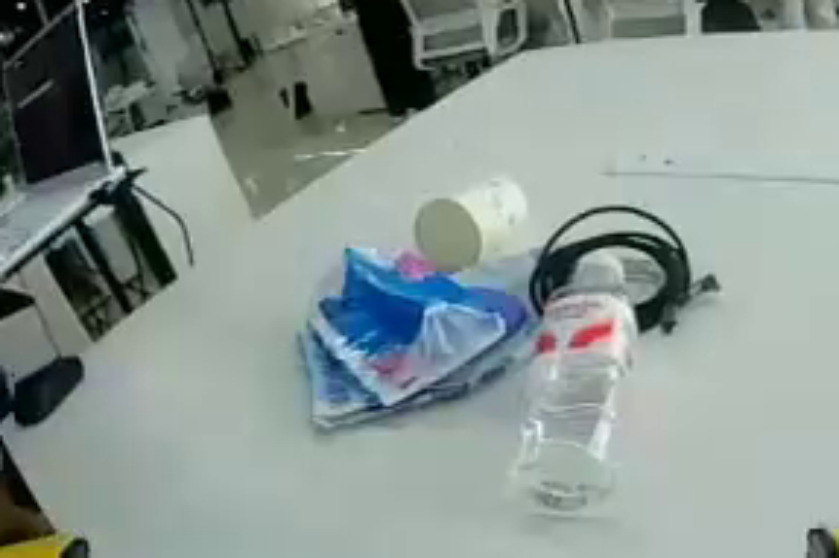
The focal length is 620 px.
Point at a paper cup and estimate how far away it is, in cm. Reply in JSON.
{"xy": [466, 229], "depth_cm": 48.3}
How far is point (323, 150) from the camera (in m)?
4.029
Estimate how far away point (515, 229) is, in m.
0.555
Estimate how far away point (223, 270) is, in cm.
70.0
